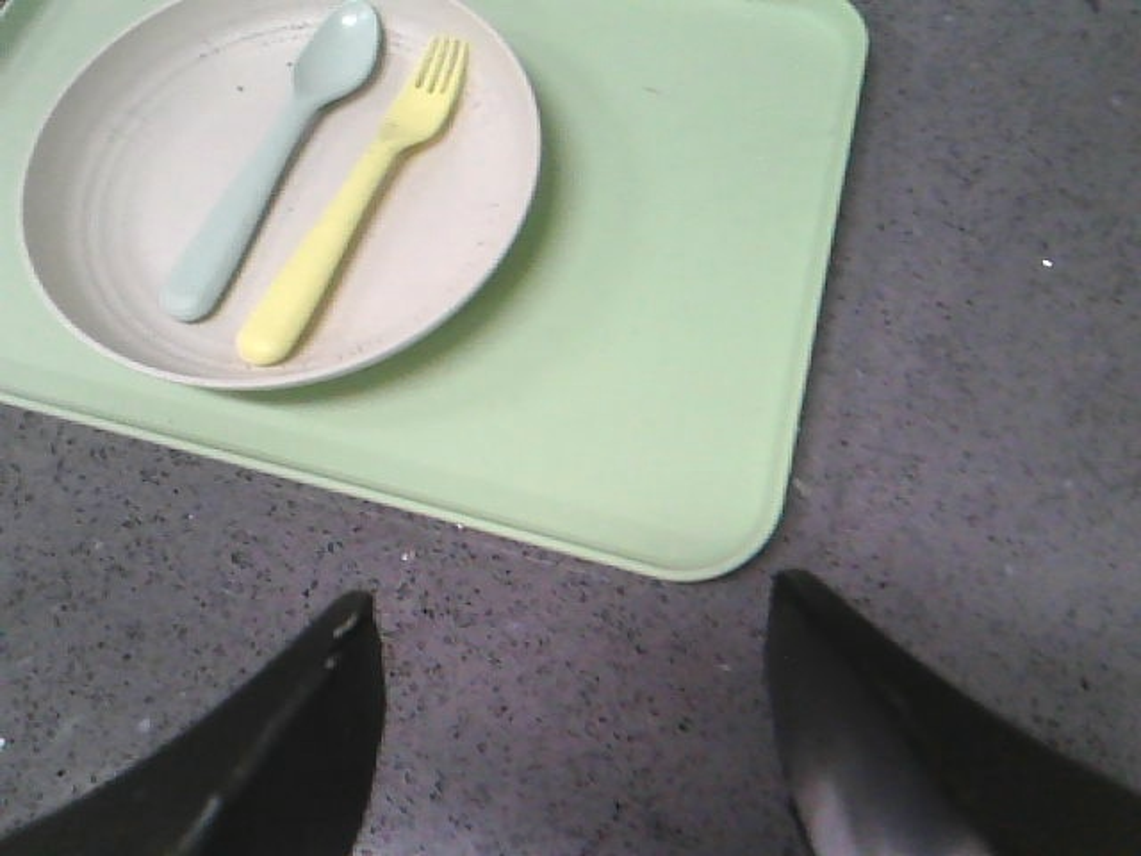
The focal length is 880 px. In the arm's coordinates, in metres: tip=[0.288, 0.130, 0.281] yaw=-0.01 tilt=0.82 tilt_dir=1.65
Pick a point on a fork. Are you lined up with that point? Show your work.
Fork: pixel (421, 107)
Spot straight below the gripper: (641, 757)
Offset right in the image ≈ -0.077 m
Offset up in the image ≈ 0.249 m
Image right, in the arm's axes = (cos(yaw), sin(yaw)) = (cos(-0.01), sin(-0.01)) = (1.000, -0.010)
Image up, in the arm's axes = (-sin(yaw), cos(yaw)) = (0.010, 1.000)
Move = offset right * image right + offset up * image up = -0.077 * (1.000, -0.010) + 0.249 * (0.010, 1.000) = (-0.075, 0.250) m
Target = tip + move = (0.288, 0.130) + (-0.075, 0.250) = (0.213, 0.380) m
Distance to move = sqrt((-0.075)^2 + 0.250^2) = 0.261 m
Lined up (within 0.02 m)? 0.261 >= 0.02, so no
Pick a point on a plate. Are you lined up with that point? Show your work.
Plate: pixel (168, 111)
Spot straight below the gripper: (641, 757)
Offset right in the image ≈ -0.185 m
Offset up in the image ≈ 0.255 m
Image right, in the arm's axes = (cos(yaw), sin(yaw)) = (cos(-0.01), sin(-0.01)) = (1.000, -0.010)
Image up, in the arm's axes = (-sin(yaw), cos(yaw)) = (0.010, 1.000)
Move = offset right * image right + offset up * image up = -0.185 * (1.000, -0.010) + 0.255 * (0.010, 1.000) = (-0.182, 0.257) m
Target = tip + move = (0.288, 0.130) + (-0.182, 0.257) = (0.106, 0.387) m
Distance to move = sqrt((-0.182)^2 + 0.257^2) = 0.315 m
Lined up (within 0.02 m)? 0.315 >= 0.02, so no
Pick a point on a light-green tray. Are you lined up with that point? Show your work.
Light-green tray: pixel (603, 411)
Spot straight below the gripper: (641, 757)
Offset right in the image ≈ -0.007 m
Offset up in the image ≈ 0.114 m
Image right, in the arm's axes = (cos(yaw), sin(yaw)) = (cos(-0.01), sin(-0.01)) = (1.000, -0.010)
Image up, in the arm's axes = (-sin(yaw), cos(yaw)) = (0.010, 1.000)
Move = offset right * image right + offset up * image up = -0.007 * (1.000, -0.010) + 0.114 * (0.010, 1.000) = (-0.006, 0.114) m
Target = tip + move = (0.288, 0.130) + (-0.006, 0.114) = (0.282, 0.244) m
Distance to move = sqrt((-0.006)^2 + 0.114^2) = 0.114 m
Lined up (within 0.02 m)? 0.114 >= 0.02, so no
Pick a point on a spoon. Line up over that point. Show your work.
Spoon: pixel (339, 57)
Spot straight below the gripper: (641, 757)
Offset right in the image ≈ -0.112 m
Offset up in the image ≈ 0.274 m
Image right, in the arm's axes = (cos(yaw), sin(yaw)) = (cos(-0.01), sin(-0.01)) = (1.000, -0.010)
Image up, in the arm's axes = (-sin(yaw), cos(yaw)) = (0.010, 1.000)
Move = offset right * image right + offset up * image up = -0.112 * (1.000, -0.010) + 0.274 * (0.010, 1.000) = (-0.109, 0.275) m
Target = tip + move = (0.288, 0.130) + (-0.109, 0.275) = (0.179, 0.405) m
Distance to move = sqrt((-0.109)^2 + 0.275^2) = 0.296 m
Lined up already (within 0.02 m)? 0.296 >= 0.02, so no
